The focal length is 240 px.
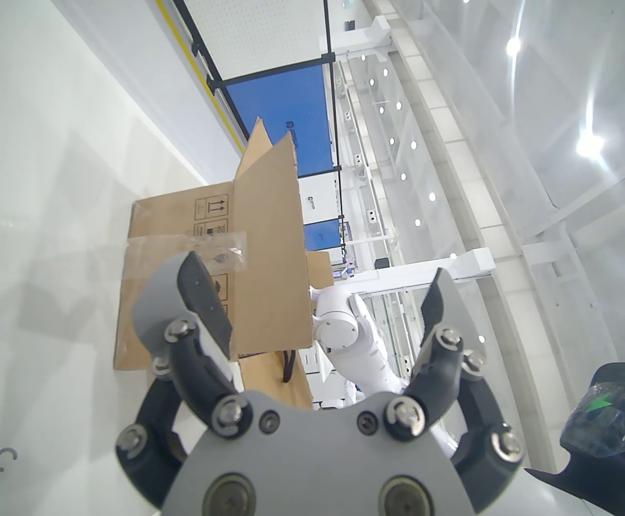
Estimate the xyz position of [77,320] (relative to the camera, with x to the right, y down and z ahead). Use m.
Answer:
(-0.263, 0.068, 0.238)

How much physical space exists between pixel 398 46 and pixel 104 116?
26.054 feet

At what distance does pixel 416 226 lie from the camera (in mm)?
6490

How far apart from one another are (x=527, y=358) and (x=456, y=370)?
5.323m

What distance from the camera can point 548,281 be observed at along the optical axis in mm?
3840

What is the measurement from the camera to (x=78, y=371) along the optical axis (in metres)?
0.228

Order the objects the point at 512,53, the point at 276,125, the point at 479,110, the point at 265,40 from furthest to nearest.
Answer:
the point at 479,110
the point at 512,53
the point at 276,125
the point at 265,40

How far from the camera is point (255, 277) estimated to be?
0.240m

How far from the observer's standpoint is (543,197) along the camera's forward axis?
362.4 cm

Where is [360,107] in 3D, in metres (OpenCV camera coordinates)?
(1.339, -4.829, 7.333)

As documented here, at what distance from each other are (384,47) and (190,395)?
8.416 metres

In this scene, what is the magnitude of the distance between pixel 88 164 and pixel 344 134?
7768mm

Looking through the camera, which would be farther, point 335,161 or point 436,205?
point 436,205

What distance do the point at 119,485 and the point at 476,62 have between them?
6627 millimetres

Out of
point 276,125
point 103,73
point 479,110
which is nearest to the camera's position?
point 103,73

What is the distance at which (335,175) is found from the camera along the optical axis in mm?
3321

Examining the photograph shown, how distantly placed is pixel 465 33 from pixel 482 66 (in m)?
0.855

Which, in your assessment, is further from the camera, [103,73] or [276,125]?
[276,125]

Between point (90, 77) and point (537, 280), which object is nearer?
point (90, 77)

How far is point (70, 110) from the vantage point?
0.836 ft

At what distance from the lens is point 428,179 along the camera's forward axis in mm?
5737

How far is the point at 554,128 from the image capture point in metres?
3.229

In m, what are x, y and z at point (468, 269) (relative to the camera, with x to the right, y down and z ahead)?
(2.914, 0.217, 4.452)
